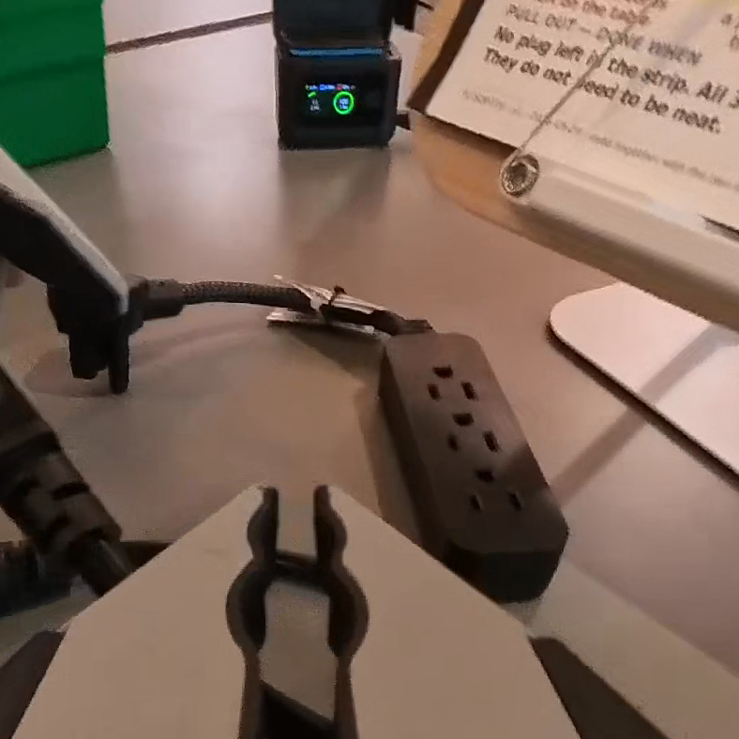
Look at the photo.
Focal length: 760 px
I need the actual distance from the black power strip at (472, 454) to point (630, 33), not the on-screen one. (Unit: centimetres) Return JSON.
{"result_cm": 13.0}
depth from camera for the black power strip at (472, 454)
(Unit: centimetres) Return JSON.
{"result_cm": 25.3}
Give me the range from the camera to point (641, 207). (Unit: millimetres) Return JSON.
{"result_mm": 233}
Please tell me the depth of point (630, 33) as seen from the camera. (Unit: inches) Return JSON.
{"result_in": 10.4}
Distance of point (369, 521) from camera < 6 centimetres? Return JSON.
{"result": false}
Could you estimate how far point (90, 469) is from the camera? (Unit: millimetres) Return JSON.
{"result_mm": 270}
